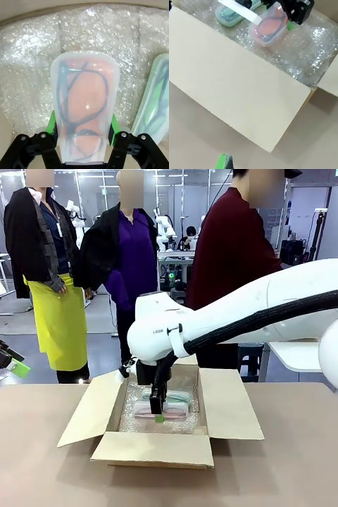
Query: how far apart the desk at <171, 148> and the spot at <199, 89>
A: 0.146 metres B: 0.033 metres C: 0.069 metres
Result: A
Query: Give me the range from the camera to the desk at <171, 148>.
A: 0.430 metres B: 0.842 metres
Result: A
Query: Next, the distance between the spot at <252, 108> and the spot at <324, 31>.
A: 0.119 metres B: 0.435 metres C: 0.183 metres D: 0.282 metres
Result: D
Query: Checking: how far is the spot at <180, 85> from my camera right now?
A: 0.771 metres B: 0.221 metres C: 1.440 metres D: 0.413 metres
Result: D
